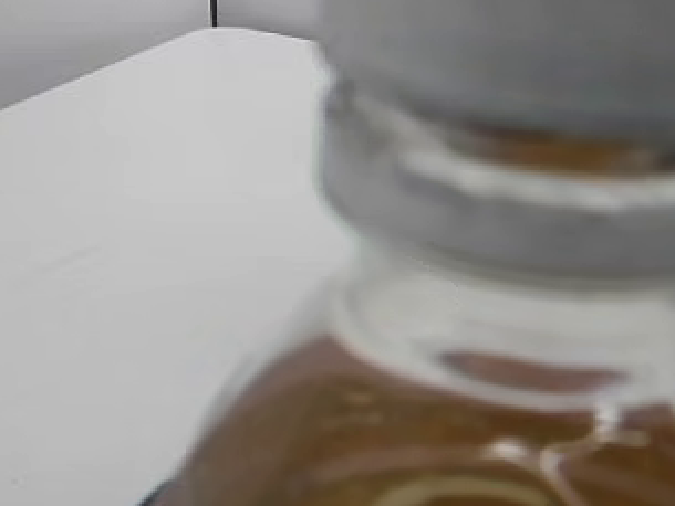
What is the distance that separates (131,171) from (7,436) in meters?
0.196

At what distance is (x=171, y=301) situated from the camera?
41.1cm

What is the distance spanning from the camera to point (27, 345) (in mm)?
387

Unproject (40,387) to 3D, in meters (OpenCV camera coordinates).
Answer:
(-0.094, 0.043, 0.365)

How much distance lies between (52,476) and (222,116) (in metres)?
0.285

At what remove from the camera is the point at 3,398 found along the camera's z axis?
0.360 meters

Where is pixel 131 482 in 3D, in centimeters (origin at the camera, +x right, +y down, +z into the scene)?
(-5.8, 6.6, 32.2)

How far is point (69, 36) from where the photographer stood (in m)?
0.662

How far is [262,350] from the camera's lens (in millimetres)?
374

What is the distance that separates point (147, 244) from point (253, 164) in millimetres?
88

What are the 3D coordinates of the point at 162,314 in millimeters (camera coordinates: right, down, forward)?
(-62, 22, 404)

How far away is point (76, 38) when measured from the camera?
2.181 ft

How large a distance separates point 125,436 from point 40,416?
0.095ft

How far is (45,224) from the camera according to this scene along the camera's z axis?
1.537 ft

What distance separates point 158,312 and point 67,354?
36mm

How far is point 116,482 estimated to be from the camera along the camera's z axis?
0.322 m

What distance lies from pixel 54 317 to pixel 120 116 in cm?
19.7

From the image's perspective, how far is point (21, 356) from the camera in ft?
1.251
